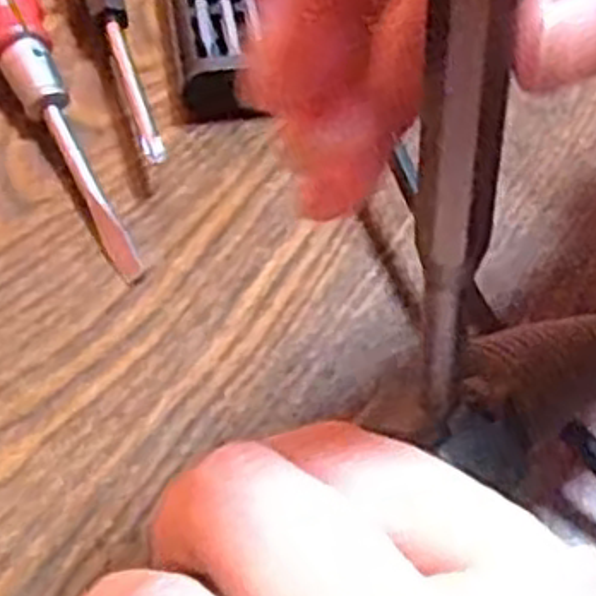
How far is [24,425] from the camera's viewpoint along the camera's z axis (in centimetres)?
24.5

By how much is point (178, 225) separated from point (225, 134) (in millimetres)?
35

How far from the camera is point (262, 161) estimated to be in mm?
298

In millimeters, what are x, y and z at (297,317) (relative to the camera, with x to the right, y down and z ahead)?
(0, 4, 265)

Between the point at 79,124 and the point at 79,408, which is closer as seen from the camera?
the point at 79,408

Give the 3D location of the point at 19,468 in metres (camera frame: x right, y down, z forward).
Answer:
(-0.058, 0.035, 0.239)

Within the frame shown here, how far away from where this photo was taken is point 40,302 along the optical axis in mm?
266

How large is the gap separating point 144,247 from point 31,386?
4.6 cm

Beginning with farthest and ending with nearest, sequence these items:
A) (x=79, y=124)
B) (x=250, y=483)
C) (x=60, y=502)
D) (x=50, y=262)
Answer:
(x=79, y=124), (x=50, y=262), (x=60, y=502), (x=250, y=483)

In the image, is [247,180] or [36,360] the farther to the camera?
[247,180]

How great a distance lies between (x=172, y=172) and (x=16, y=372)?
69mm

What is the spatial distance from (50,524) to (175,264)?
0.07m

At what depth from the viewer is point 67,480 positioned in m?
0.24

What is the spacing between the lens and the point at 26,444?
242 mm

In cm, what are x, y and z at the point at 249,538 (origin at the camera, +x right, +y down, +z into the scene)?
(-0.6, 3.0, 14.6)

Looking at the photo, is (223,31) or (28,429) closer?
(28,429)

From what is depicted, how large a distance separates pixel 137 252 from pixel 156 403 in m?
0.04

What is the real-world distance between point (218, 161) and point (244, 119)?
1.8cm

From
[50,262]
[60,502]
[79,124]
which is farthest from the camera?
[79,124]

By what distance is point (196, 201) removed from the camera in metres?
0.29

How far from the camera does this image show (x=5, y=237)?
0.28 m

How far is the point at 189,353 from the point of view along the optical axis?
0.26 m

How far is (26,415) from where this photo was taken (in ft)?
0.81
